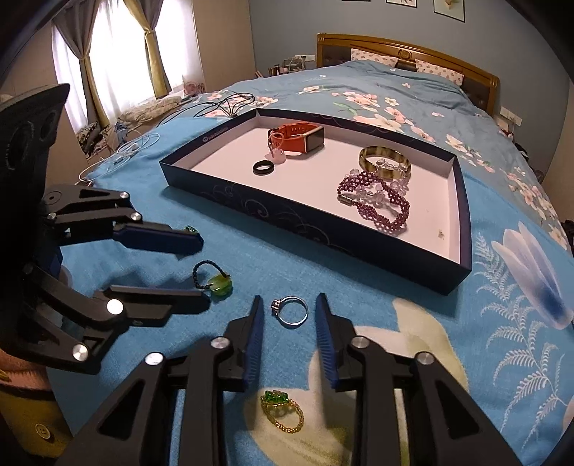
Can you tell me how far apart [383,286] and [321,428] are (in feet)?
0.311

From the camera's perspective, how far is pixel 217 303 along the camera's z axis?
13.3 cm

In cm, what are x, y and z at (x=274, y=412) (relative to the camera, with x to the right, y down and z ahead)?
(-0.7, 8.4, 9.0)

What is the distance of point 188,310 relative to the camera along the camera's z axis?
10.3 cm

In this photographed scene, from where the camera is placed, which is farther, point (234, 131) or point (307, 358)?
point (234, 131)

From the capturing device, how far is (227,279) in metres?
0.137

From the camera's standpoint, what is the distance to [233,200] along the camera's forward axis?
0.580 ft

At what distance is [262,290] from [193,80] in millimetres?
2773

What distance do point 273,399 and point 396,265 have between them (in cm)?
10.8

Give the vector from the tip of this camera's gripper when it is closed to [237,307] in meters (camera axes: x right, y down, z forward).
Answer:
(-0.032, 0.000, 0.001)

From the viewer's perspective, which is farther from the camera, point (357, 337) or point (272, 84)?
point (272, 84)

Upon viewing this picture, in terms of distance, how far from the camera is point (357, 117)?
453 mm

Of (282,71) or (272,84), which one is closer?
(272,84)

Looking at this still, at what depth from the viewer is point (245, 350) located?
77 mm

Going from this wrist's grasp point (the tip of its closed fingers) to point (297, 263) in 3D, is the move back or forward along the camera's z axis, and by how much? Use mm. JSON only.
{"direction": "forward", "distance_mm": 19}

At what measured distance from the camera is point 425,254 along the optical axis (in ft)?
0.360

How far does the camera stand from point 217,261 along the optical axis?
15.3cm

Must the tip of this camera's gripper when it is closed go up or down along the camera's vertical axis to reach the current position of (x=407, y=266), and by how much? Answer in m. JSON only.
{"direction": "up", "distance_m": 0.025}

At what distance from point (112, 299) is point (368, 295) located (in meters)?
0.141

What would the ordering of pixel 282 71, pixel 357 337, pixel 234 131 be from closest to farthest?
pixel 357 337
pixel 234 131
pixel 282 71

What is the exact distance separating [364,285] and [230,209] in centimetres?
12.7

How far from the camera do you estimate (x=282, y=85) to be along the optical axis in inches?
36.26

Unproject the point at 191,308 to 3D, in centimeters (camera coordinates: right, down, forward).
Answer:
(-5.0, 3.1, 10.3)

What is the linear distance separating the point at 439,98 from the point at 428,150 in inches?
55.82

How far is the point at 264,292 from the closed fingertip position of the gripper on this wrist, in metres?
0.019

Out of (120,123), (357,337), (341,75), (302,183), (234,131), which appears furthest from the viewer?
(120,123)

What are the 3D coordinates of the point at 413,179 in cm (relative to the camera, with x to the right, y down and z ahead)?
(13.8, -7.6, 20.6)
